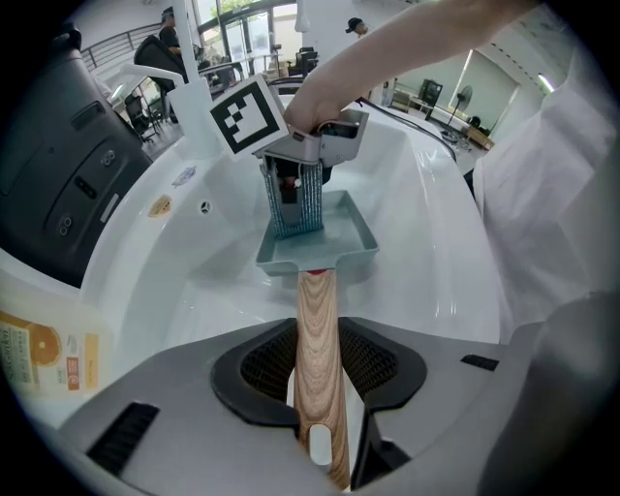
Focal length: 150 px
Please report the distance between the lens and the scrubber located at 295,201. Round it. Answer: 18 centimeters
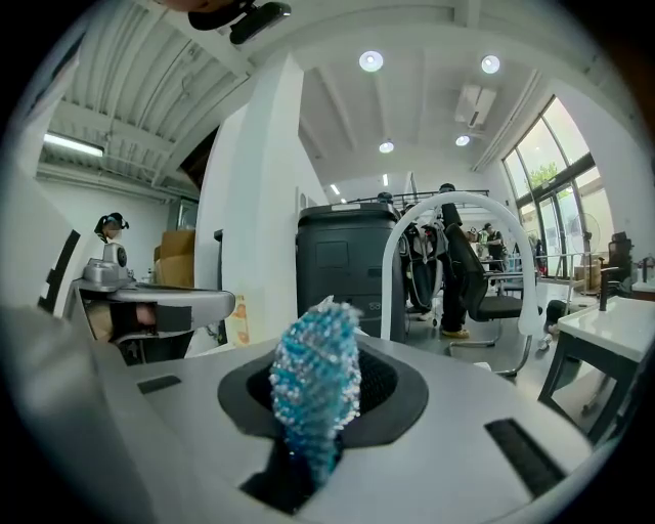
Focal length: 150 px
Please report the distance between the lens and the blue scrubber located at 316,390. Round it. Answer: 6 centimeters
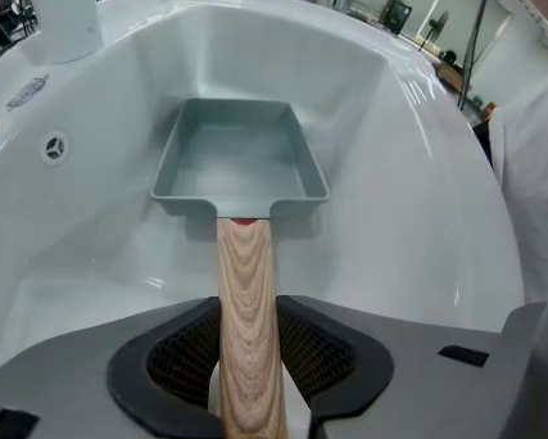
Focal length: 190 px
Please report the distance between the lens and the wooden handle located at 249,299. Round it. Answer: 11 centimeters
